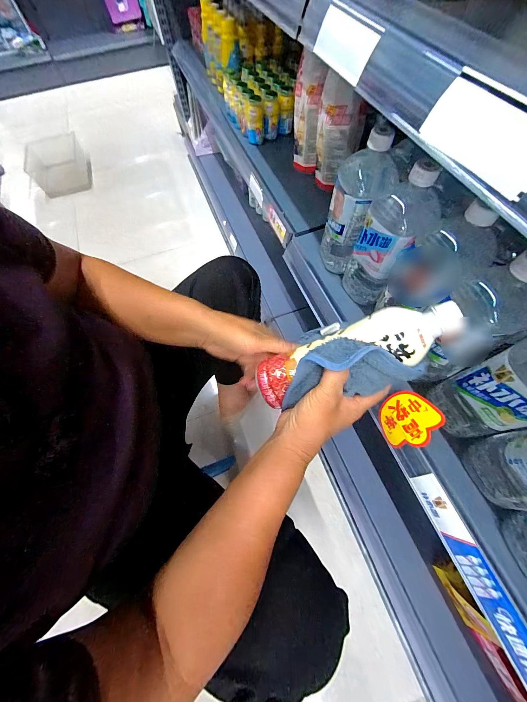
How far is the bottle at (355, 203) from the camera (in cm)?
44.5
